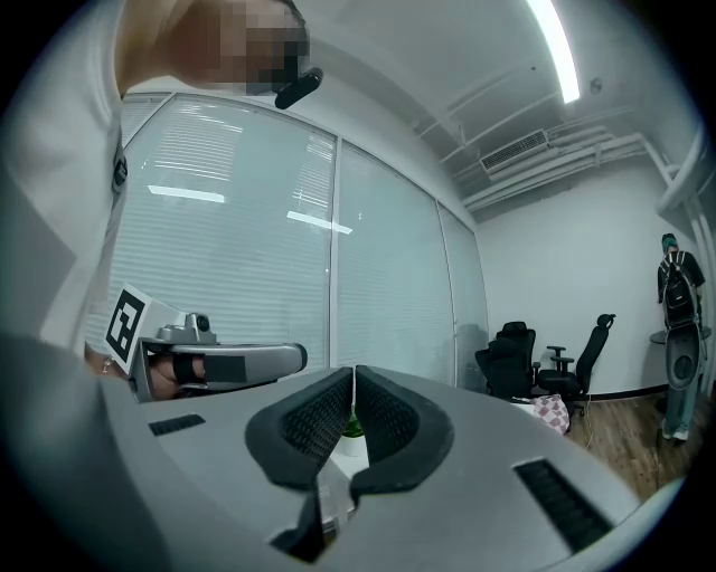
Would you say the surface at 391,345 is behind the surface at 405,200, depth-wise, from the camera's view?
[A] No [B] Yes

[A] No

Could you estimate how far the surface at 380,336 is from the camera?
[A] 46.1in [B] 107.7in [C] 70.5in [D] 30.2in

[D] 30.2in

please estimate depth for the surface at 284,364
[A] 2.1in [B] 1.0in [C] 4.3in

[C] 4.3in

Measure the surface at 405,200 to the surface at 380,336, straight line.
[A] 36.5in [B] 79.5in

[A] 36.5in

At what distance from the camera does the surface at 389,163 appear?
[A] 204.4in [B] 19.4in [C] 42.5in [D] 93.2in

[C] 42.5in

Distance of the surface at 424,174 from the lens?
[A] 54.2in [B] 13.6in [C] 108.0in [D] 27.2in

[A] 54.2in

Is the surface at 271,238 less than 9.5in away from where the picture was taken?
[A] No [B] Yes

[A] No

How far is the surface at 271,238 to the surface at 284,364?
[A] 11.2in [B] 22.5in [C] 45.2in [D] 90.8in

[B] 22.5in

